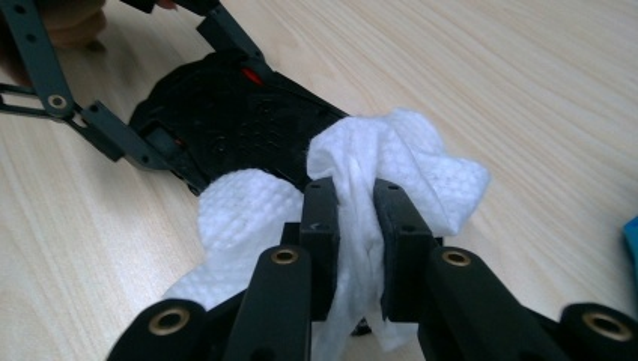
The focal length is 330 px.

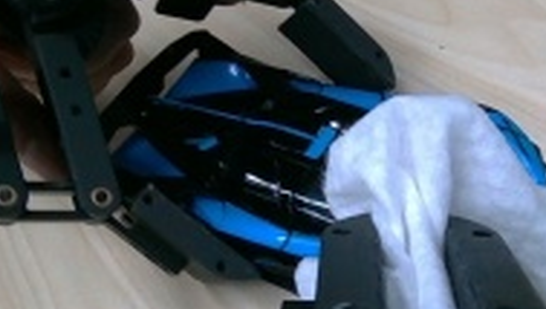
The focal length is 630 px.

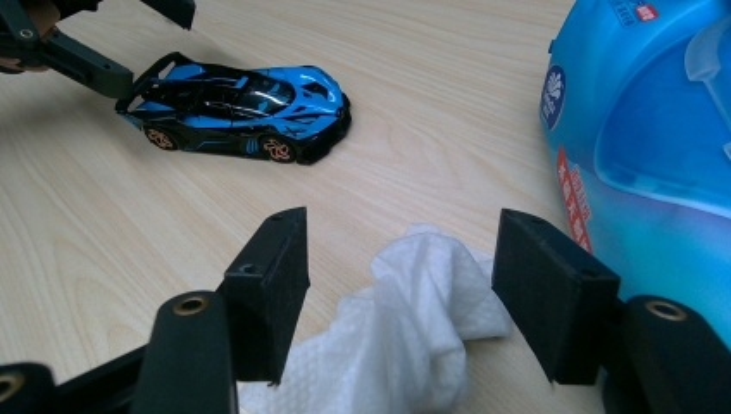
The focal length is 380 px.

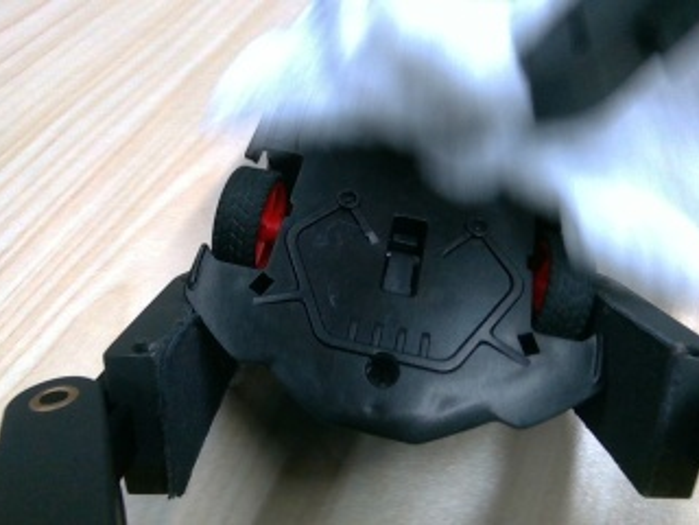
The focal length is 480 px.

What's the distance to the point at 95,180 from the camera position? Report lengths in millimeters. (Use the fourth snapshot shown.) Depth: 136 mm.
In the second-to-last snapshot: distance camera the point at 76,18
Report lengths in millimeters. Looks like 452 mm.
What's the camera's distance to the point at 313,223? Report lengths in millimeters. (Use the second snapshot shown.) 178 mm, roughly.
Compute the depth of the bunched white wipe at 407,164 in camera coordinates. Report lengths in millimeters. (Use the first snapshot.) 100 mm from the camera.
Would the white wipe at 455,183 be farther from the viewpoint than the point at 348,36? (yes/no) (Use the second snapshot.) no
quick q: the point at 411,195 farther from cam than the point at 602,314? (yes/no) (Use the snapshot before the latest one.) yes
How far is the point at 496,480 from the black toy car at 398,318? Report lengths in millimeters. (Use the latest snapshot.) My estimate is 47 mm.
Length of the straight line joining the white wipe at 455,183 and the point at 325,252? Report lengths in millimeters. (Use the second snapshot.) Close to 32 mm.
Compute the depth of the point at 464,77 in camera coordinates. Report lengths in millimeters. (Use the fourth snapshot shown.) It's 64 mm away.
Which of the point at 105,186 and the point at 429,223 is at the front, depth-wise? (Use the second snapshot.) I'd say the point at 429,223.
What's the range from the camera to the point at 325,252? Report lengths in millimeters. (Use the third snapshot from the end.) Looks like 89 mm.
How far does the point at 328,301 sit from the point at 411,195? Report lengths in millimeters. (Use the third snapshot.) approx 70 mm
